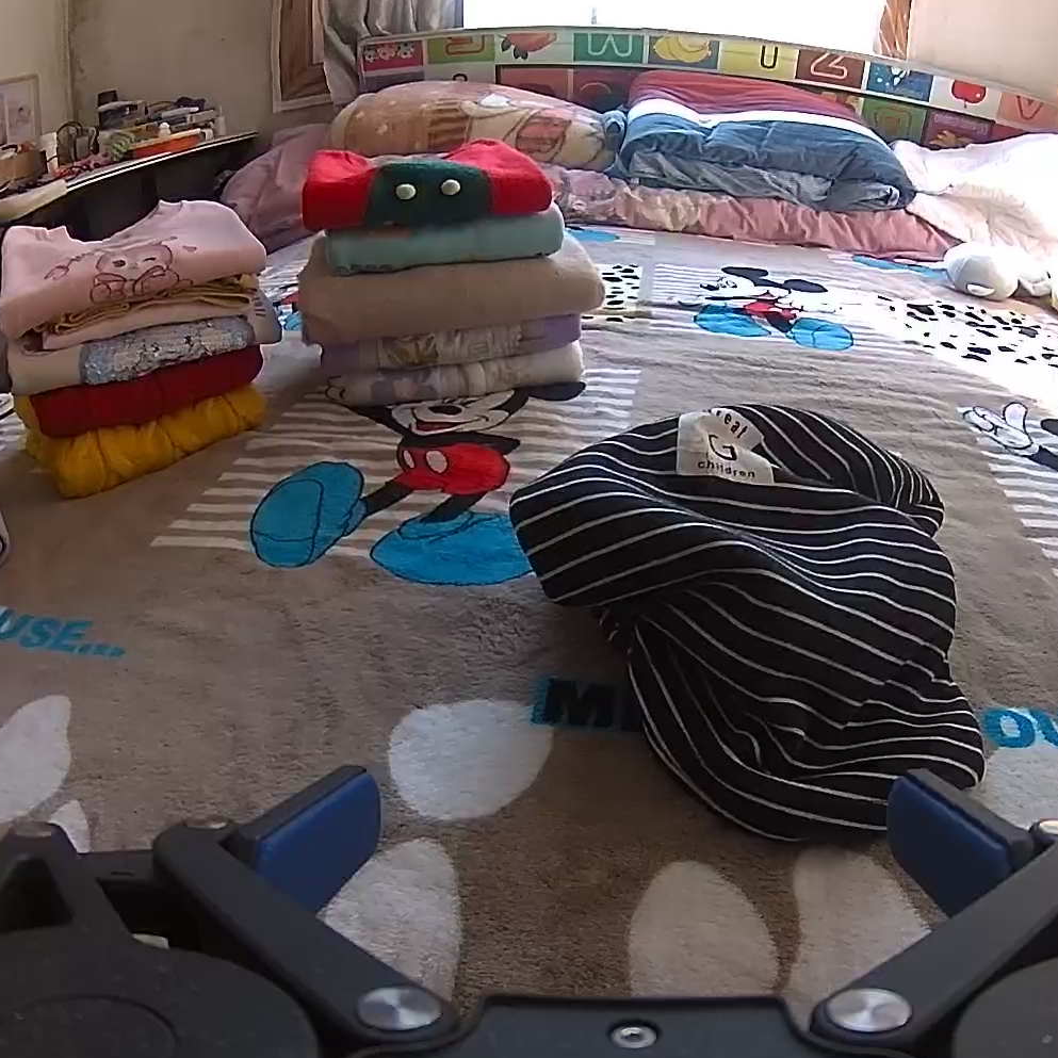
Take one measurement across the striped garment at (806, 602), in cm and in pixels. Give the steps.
Actual span ~ 15.9 cm
Opposite edges: (633, 689), (934, 538)
Span in pixels = sqrt((934 - 633)**2 + (689 - 538)**2) = 337 px
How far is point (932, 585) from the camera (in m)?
0.347
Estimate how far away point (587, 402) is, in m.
0.644
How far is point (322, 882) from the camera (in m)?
0.113
